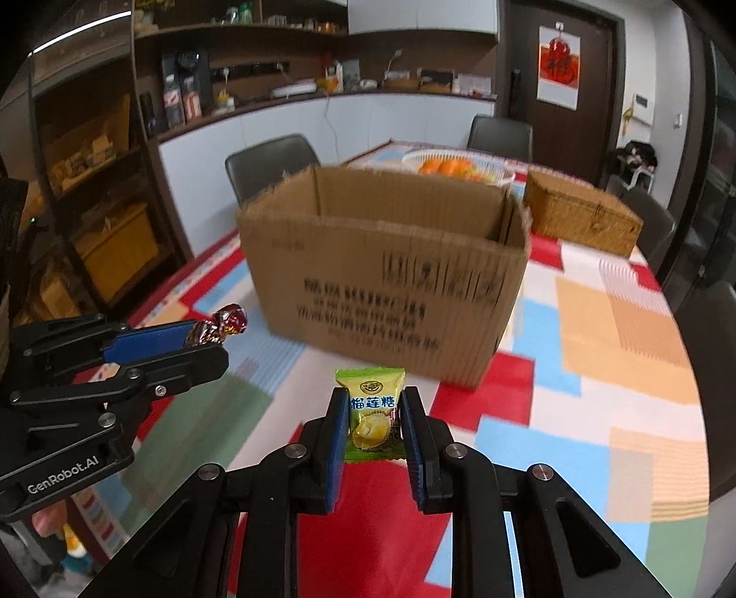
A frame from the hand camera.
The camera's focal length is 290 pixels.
Question: Please report the distance between the lens and pixel <298, 90>.
(1) 117.5 centimetres
(2) 239.1 centimetres
Answer: (1) 117.5 centimetres

Question: Quick one: depth of pixel <335, 405>?
(1) 9.9 centimetres
(2) 16.8 centimetres
Answer: (1) 9.9 centimetres

Question: How do pixel <510, 94> and pixel <477, 321> compare, which is closer to the camera?
(1) pixel <477, 321>
(2) pixel <510, 94>
Answer: (1) pixel <477, 321>

Question: Which has the larger distance to the camera, pixel <524, 129> or pixel <311, 402>?
(1) pixel <311, 402>
(2) pixel <524, 129>
Answer: (2) pixel <524, 129>

